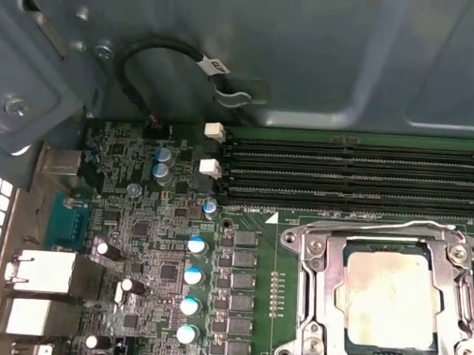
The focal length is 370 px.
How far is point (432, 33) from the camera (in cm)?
14.0
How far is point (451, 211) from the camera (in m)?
0.189
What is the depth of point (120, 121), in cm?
20.4
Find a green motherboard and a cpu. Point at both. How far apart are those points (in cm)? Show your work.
Green motherboard: pixel (258, 234), depth ≈ 18.6 cm
Cpu: pixel (390, 298), depth ≈ 17.0 cm
Difference in the image plane ≈ 6.8 cm
Depth difference = 18.6 - 17.0 = 1.6 cm
Distance = sqrt(difference in the image plane^2 + depth difference^2) = sqrt(6.8^2 + 1.6^2) = 7.0 cm
